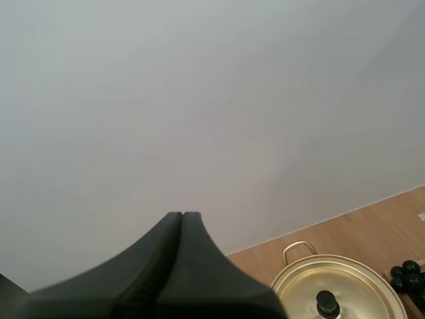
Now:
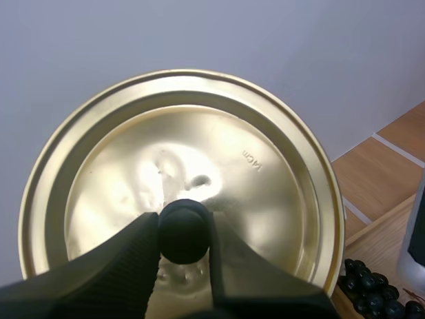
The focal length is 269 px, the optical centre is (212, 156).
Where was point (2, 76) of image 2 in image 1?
[154, 33]
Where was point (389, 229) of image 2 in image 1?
out of view
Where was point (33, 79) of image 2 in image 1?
[171, 38]
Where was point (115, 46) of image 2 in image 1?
[228, 21]
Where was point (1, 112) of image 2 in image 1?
[146, 58]
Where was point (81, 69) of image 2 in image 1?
[202, 35]
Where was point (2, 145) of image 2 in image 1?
[139, 83]
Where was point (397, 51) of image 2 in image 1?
out of view
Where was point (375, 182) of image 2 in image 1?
out of view
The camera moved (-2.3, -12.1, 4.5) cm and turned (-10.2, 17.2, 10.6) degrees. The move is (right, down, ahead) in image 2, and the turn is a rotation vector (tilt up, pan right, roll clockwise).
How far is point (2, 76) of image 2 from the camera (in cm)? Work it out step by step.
In image 1: (154, 33)
Lens distortion: small
Without the rotation = (154, 33) rotated by (10.2, -17.2, -10.6) degrees = (14, -30)
Parallax in y = -30 - 76 = -106 px
Pixels from centre = -30 - 156 = -186 px
Depth = (focal length * move down - pixels from centre * move ahead) / parallax = (269 * (-12.1) - (-186) * 4.5) / (-106) = (-3254.9 - (-837)) / (-106) = -2417.9 / (-106) = 22.8 cm
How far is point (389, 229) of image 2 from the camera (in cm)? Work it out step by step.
In image 1: out of view, so can't triangulate
Depth: about 45.4 cm
